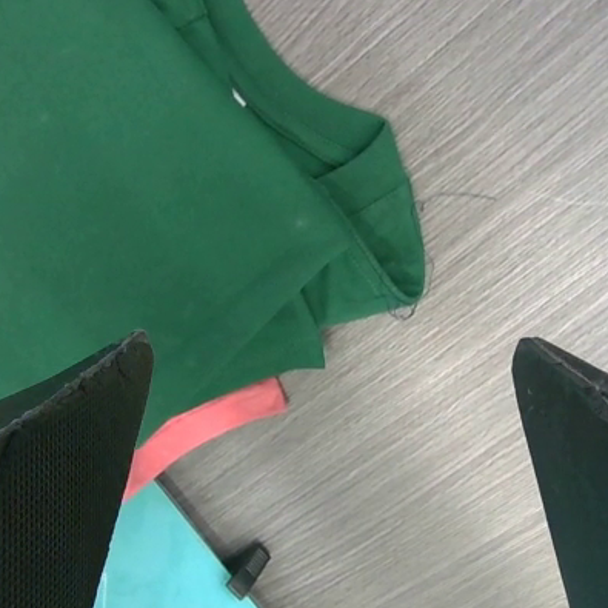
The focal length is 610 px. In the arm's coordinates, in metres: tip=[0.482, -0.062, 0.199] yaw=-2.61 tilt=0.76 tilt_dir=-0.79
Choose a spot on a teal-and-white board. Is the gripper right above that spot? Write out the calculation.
Teal-and-white board: pixel (165, 573)
Spot straight below the gripper: (415, 254)
Offset right in the picture ≈ -0.134 m
Offset up in the picture ≈ -0.182 m
Picture right, in the arm's axes = (cos(yaw), sin(yaw)) = (cos(-2.61), sin(-2.61)) = (-0.862, -0.507)
Picture up, in the arm's axes = (-sin(yaw), cos(yaw)) = (0.507, -0.862)
Move = offset right · picture right + offset up · picture up = -0.134 · (-0.862, -0.507) + (-0.182) · (0.507, -0.862) = (0.023, 0.225) m
New position = tip + move = (0.482, -0.062) + (0.023, 0.225) = (0.505, 0.163) m
Length of the move = √(0.023² + 0.225²) = 0.226 m
Lined up (within 0.02 m)? 0.226 ≥ 0.02, so no
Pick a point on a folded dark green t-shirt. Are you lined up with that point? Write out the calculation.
Folded dark green t-shirt: pixel (88, 156)
Spot straight below the gripper: (415, 254)
Offset right in the picture ≈ -0.145 m
Offset up in the picture ≈ 0.049 m
Picture right, in the arm's axes = (cos(yaw), sin(yaw)) = (cos(-2.61), sin(-2.61)) = (-0.862, -0.507)
Picture up, in the arm's axes = (-sin(yaw), cos(yaw)) = (0.507, -0.862)
Move = offset right · picture right + offset up · picture up = -0.145 · (-0.862, -0.507) + 0.049 · (0.507, -0.862) = (0.150, 0.031) m
New position = tip + move = (0.482, -0.062) + (0.150, 0.031) = (0.632, -0.031) m
Length of the move = √(0.150² + 0.031²) = 0.153 m
Lined up (within 0.02 m)? 0.153 ≥ 0.02, so no
